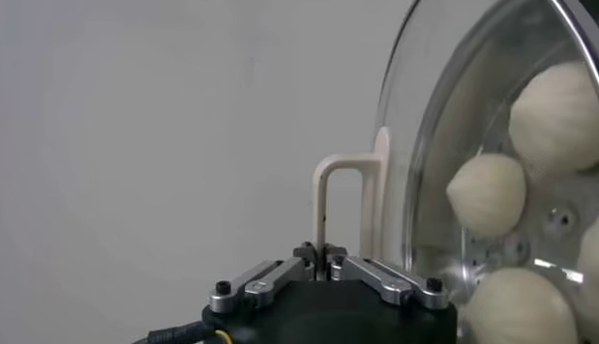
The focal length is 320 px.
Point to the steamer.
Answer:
[434,179]

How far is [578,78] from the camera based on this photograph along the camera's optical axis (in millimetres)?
210

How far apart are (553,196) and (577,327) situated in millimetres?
95

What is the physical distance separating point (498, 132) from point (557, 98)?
0.112 meters

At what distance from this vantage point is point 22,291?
587mm

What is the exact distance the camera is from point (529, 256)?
0.877ft

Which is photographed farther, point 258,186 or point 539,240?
point 258,186

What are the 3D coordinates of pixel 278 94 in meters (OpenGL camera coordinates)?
(-0.036, 0.131, -0.540)

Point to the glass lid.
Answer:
(416, 140)

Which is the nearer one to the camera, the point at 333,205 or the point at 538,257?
the point at 538,257

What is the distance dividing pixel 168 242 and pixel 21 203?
27.3 centimetres

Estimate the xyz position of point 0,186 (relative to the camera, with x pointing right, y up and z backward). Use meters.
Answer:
(-0.536, -0.025, -0.568)

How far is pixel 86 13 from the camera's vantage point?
52.7 centimetres

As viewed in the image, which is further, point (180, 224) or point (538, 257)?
point (180, 224)

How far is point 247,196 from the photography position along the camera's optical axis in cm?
56.0

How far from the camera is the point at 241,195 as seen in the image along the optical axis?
0.560m

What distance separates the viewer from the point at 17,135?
55.5 cm

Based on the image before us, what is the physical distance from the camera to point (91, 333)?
596 millimetres

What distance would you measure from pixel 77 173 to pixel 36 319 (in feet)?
0.966
